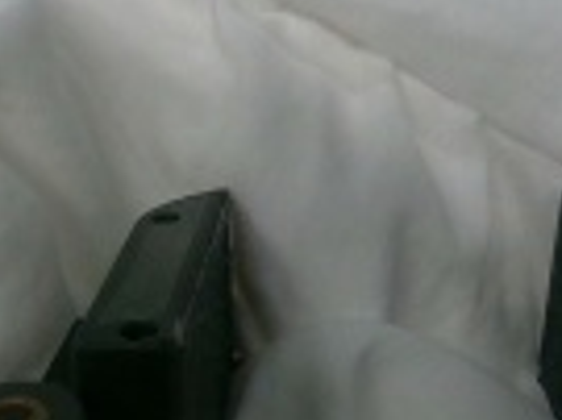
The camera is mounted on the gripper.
> What depth would a depth sensor at the camera report for pixel [176, 89]? Use a full sentence.
Along the camera's viewing axis, pixel [176, 89] is 13.2 centimeters out.
> Give the depth of pixel [435, 126] relative to the camera. Use a full sentence.
Pixel [435, 126] lies at roughly 12.8 centimeters from the camera.
> the camera and pixel [310, 351] less than 23 centimeters apart?
yes
> Distance from pixel [435, 126] to pixel [176, 89]? Use a full sentence.
The straight-line distance between pixel [176, 89] and pixel [435, 126] is 3.7 centimeters.
> what depth is pixel [493, 368] at
Use a full sentence.
In camera coordinates, pixel [493, 368] has a depth of 10.8 centimeters.
> Estimate the camera's range to pixel [335, 93]. Use a full sentence.
From the viewpoint of this photo, pixel [335, 93] is 12.6 centimeters away.
